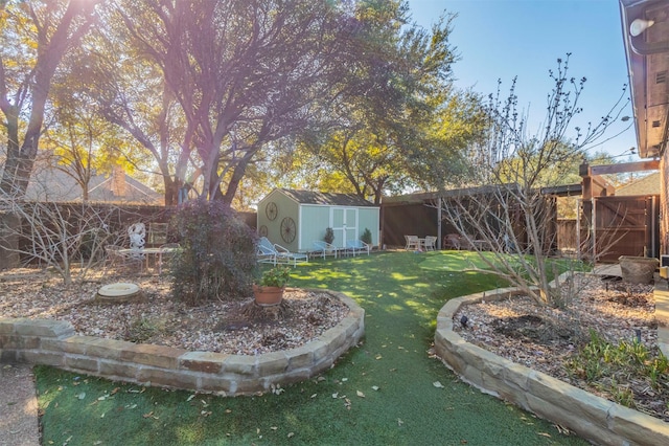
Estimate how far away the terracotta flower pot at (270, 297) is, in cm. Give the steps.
Edge pixels: (253, 295), (283, 297)
Actual span: about 32.5 cm
Apparent span = sqrt((283 - 253)^2 + (297 - 295)^2) = 30 px
Focal length: about 330 px
Depth = focal length * actual span / apparent span = 330 * 32.5 / 30 = 357.5 cm
